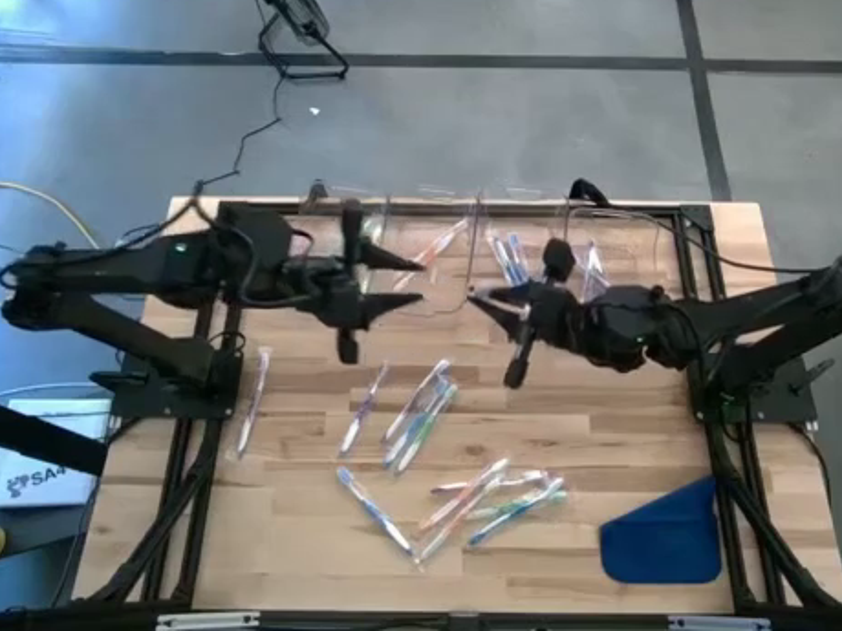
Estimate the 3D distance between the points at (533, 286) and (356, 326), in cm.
21.5
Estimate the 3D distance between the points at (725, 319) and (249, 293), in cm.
52.9
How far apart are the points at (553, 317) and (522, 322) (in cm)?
7.6
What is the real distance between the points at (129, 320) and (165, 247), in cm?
27.3
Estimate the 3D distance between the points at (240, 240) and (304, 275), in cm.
8.9
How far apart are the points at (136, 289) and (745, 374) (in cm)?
83.9
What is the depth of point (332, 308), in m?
0.576
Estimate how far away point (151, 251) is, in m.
0.608
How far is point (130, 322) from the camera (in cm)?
81.6
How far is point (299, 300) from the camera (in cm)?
62.0
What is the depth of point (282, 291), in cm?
61.2
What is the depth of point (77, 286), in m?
0.631
